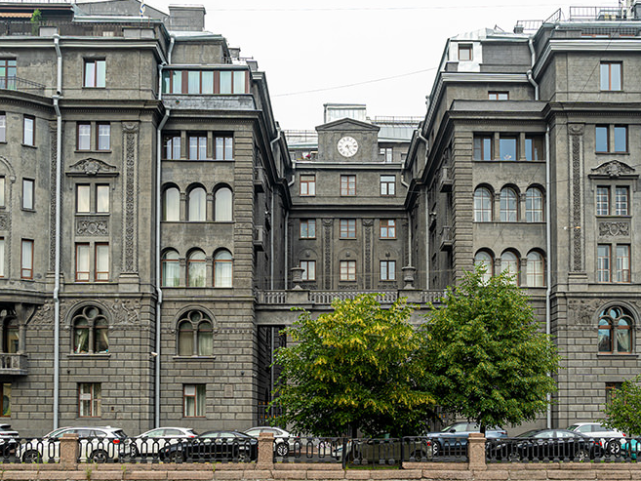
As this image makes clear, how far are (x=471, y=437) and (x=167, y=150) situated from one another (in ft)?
84.6

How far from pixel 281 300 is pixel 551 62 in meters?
19.6

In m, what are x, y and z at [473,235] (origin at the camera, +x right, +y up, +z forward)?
(8.33, 0.27, 49.75)

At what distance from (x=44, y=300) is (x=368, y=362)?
63.4ft

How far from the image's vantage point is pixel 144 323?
4716 cm

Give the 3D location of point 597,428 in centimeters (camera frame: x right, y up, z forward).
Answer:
(1262, -858, 4150)

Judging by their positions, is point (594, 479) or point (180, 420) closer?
point (594, 479)

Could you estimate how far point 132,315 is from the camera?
47.2 metres

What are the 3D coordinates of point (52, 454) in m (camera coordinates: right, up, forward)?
(-10.37, -8.26, 35.82)

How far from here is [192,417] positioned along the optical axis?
1892 inches

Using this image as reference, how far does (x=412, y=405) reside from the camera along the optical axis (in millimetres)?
36755

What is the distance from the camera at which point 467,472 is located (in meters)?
31.7

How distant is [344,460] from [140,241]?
20341 millimetres

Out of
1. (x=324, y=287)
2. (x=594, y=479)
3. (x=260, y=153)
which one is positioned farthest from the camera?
(x=324, y=287)

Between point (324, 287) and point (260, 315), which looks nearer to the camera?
point (260, 315)

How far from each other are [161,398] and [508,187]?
861 inches

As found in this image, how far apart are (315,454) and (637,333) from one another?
73.0ft

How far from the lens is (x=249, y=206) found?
49.8 metres

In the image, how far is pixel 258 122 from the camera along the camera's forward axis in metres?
51.2

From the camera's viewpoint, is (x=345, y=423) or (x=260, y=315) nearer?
(x=345, y=423)

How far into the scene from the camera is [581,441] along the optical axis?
32.6 meters

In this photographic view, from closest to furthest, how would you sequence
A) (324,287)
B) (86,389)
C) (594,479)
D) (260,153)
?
(594,479) < (86,389) < (260,153) < (324,287)

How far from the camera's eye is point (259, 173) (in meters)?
52.9
